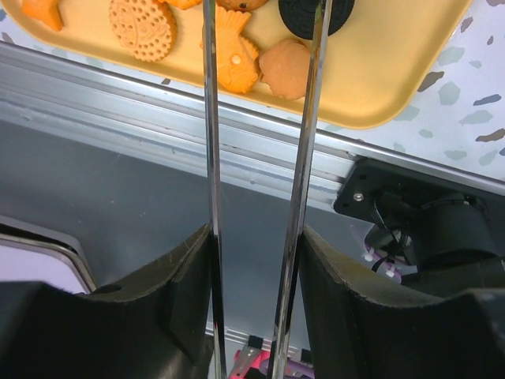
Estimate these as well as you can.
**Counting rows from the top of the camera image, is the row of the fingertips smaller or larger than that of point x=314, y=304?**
The row number is smaller for the fingertips.

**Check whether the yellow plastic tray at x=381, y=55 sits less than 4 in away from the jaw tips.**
No.

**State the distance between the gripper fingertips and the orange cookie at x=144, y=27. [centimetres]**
The gap is 17.0 cm.

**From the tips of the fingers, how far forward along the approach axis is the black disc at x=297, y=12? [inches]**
Around 4.9 in forward.

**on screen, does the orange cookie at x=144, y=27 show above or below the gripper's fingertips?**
The orange cookie at x=144, y=27 appears above the gripper's fingertips in the image.

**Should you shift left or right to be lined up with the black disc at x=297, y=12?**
My answer: right.

